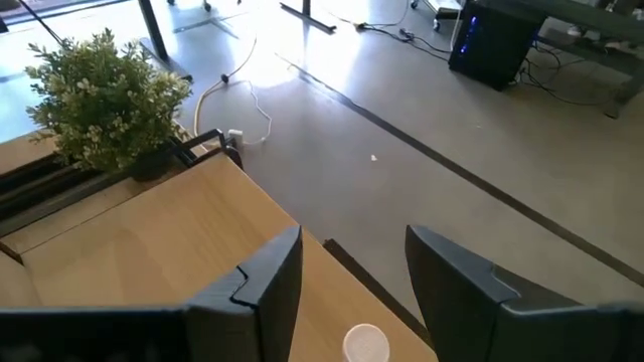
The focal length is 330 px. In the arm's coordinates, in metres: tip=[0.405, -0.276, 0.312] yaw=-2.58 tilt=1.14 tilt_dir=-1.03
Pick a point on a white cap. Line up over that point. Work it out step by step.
White cap: pixel (365, 346)
Spot straight below the gripper: (339, 345)
Offset right in the picture ≈ 0.014 m
Offset up in the picture ≈ 0.000 m
Picture right, in the arm's axes = (cos(yaw), sin(yaw)) = (cos(-2.58), sin(-2.58)) = (-0.846, -0.533)
Picture up, in the arm's axes = (-sin(yaw), cos(yaw)) = (0.533, -0.846)
Move = offset right · picture right + offset up · picture up = 0.014 · (-0.846, -0.533) + 0.000 · (0.533, -0.846) = (-0.012, -0.007) m
Goal = tip + move = (0.405, -0.276) + (-0.012, -0.007) = (0.393, -0.283) m
Distance to move = √((-0.012)² + (-0.007)²) = 0.014 m
Lined up to begin with (within 0.02 m)? 0.014 < 0.02, so yes
